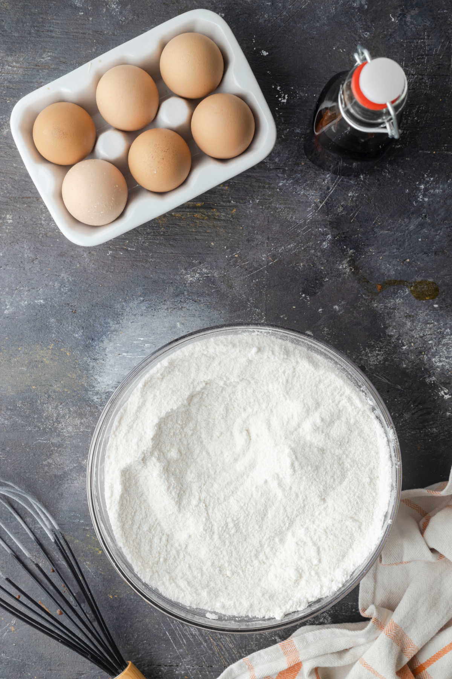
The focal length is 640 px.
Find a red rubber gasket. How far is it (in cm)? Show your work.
Location: (360, 92)
Edge pixels: (353, 71), (376, 110)
Span in pixels = √((376 − 353)² + (110 − 71)²) = 45 px
Real span ≈ 2.7 cm
Distance from the camera = focal length × real span ÷ span in pixels = 640 × 2.7 ÷ 45 = 38.4 cm
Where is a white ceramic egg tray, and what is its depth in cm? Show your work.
Location: (165, 117)
Edge pixels: (35, 183), (251, 71)
Span in pixels = √((251 − 35)² + (183 − 71)²) = 243 px
Real span ≈ 16.3 cm
Distance from the camera = focal length × real span ÷ span in pixels = 640 × 16.3 ÷ 243 = 42.9 cm
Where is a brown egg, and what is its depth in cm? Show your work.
Location: (94, 192)
Edge pixels: (77, 163), (112, 220)
Span in pixels = √((112 − 77)² + (220 − 163)²) = 67 px
Real span ≈ 4.4 cm
Distance from the camera = focal length × real span ÷ span in pixels = 640 × 4.4 ÷ 67 = 42.0 cm
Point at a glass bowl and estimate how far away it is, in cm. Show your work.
Location: (100, 498)
Edge pixels: (111, 560), (371, 386)
Span in pixels = √((371 − 111)² + (560 − 386)²) = 313 px
Real span ≈ 21.5 cm
Distance from the camera = focal length × real span ÷ span in pixels = 640 × 21.5 ÷ 313 = 44.0 cm
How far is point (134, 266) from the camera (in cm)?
47.3
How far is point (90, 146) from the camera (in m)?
0.435
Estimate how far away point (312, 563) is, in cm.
42.7
